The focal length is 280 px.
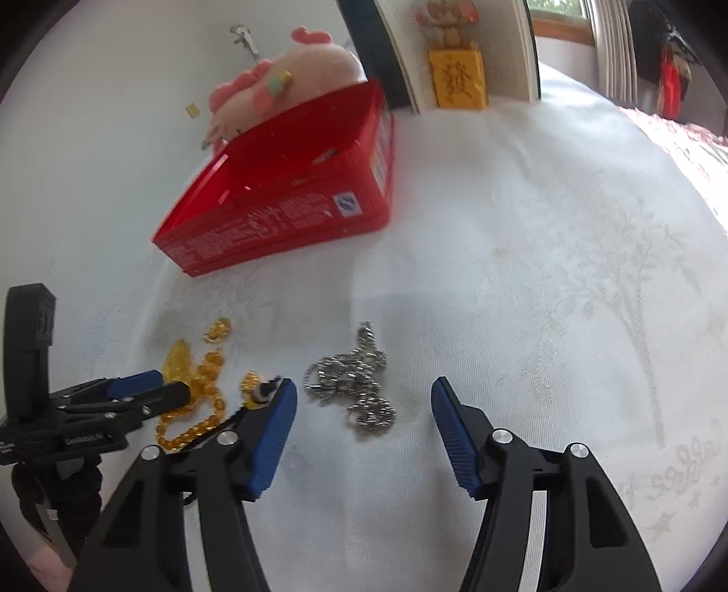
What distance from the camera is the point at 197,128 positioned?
1104 millimetres

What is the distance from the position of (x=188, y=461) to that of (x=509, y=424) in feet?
0.413

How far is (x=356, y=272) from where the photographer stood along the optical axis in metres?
0.188

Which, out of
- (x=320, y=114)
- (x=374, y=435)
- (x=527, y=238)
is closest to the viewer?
(x=374, y=435)

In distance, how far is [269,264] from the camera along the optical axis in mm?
230

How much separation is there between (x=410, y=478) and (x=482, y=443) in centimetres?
5.6

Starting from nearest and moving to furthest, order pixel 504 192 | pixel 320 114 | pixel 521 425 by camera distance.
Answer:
pixel 521 425, pixel 504 192, pixel 320 114

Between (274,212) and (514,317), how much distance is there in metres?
0.176

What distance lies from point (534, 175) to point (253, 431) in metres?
0.249

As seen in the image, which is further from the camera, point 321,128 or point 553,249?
point 321,128

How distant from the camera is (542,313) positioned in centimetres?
12.6

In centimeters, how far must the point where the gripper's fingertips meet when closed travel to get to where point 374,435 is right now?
2.5

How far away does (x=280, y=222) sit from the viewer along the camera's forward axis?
20.2cm

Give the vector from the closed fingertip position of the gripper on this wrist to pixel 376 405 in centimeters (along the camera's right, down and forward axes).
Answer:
(0.5, 1.1, 0.4)

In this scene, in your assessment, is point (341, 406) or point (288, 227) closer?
point (341, 406)

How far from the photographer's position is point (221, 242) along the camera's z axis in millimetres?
225

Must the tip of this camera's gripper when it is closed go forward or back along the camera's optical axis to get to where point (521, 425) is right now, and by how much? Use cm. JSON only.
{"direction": "back", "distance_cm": 2.5}

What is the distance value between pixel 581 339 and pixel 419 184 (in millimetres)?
171

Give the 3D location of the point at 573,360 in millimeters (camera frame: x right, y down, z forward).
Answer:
(104, 25, 108)

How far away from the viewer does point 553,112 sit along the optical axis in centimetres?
22.1

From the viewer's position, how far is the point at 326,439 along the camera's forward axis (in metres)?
0.135

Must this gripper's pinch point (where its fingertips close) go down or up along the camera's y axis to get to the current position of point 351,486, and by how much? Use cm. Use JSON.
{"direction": "down", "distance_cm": 4.9}

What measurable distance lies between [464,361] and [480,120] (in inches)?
11.31

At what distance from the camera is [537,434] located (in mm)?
99

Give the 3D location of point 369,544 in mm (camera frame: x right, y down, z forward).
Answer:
(3, 110, 97)

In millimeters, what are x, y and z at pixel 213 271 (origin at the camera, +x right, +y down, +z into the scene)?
(-160, -41, 265)

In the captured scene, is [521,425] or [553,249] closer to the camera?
[521,425]
